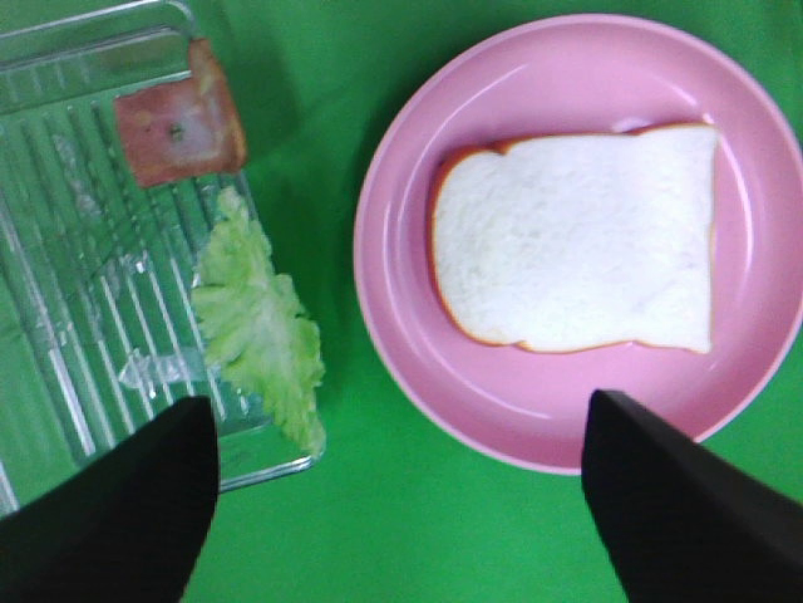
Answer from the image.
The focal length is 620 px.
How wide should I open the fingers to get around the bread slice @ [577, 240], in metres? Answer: 0.128 metres
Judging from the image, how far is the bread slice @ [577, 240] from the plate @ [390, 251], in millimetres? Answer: 85 millimetres
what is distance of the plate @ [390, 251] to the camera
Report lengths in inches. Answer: 11.4 inches
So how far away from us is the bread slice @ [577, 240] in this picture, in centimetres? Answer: 27.7 centimetres
